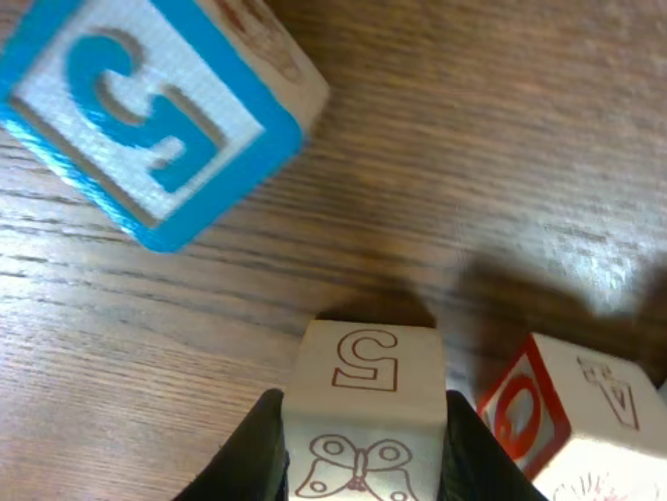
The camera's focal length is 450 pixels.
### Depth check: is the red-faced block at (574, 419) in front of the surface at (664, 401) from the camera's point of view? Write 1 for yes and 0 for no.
1

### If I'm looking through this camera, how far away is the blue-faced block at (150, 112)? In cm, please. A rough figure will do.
6 centimeters.

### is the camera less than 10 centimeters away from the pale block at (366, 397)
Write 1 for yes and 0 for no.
1

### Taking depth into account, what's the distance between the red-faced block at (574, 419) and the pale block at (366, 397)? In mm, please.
41 millimeters.

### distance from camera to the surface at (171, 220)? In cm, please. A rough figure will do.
6 centimeters.

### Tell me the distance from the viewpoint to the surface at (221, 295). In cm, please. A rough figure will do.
11 centimeters.

